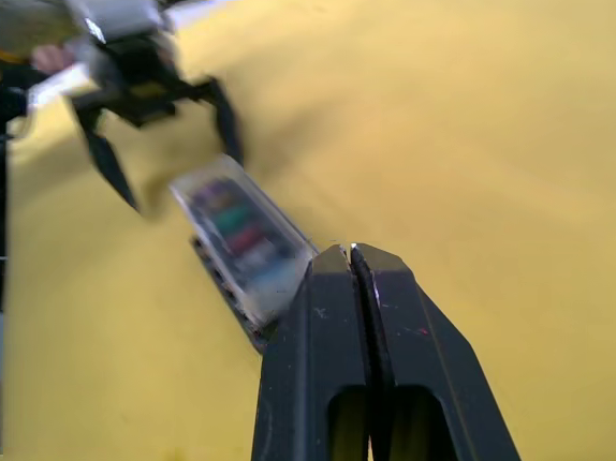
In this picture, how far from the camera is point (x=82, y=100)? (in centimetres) Point (x=82, y=100) sits 27.0 centimetres from the camera.
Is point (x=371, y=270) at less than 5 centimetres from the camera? no
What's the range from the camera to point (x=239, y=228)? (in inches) Point (x=239, y=228) appears at a camera distance of 8.4 inches.
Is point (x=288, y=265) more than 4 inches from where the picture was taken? yes
